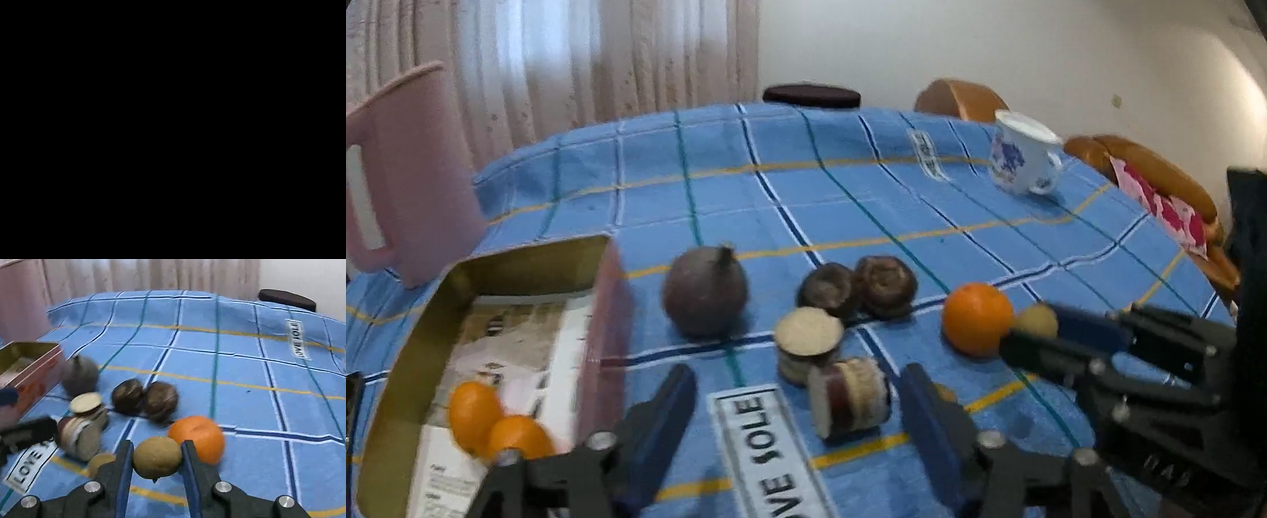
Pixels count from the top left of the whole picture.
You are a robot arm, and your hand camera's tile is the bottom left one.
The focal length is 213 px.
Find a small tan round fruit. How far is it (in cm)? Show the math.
Pixel: (157, 458)
Edge pixels: (157, 436), (157, 479)
Span in the image = 479 - 436 = 43 px
True span ≈ 2.3 cm
Depth = focal length * true span / span in the image = 213 * 2.3 / 43 = 11.4 cm
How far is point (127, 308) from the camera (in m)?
0.444
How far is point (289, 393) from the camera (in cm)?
22.4
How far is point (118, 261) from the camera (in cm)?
112.5
